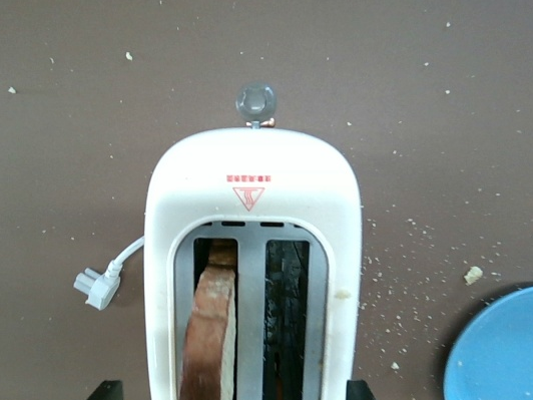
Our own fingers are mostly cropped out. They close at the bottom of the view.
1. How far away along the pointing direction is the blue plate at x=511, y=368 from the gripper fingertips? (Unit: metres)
0.229
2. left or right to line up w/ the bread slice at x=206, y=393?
left
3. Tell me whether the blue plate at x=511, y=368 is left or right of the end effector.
right
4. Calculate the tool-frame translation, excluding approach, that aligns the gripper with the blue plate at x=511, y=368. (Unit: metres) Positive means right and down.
[0.272, 0.089]
